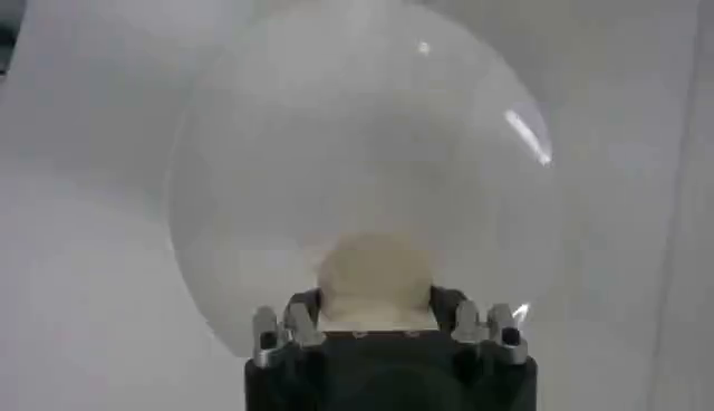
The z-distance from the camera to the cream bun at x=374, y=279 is 0.196 metres.
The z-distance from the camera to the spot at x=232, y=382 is 0.270 metres.
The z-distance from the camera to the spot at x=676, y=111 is 0.368 metres.
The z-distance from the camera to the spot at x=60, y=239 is 0.251 metres.
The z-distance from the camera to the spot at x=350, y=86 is 0.291 metres.
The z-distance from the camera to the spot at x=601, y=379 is 0.337 metres.
